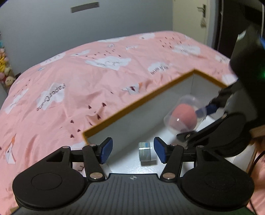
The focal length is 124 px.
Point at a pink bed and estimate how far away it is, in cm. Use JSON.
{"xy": [66, 92], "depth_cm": 42.0}
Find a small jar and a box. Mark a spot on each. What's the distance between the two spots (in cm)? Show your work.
Small jar: pixel (146, 153), depth ≈ 22.1 cm
Box: pixel (137, 103), depth ≈ 21.7 cm
Difference across the image ≈ 9.5 cm
Depth difference = 22.1 − 21.7 = 0.4 cm
Straight-line distance = √(difference across the image² + depth difference²) = √(9.5² + 0.4²) = 9.5 cm
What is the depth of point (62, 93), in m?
0.425
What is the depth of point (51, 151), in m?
0.240
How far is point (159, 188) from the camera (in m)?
0.051
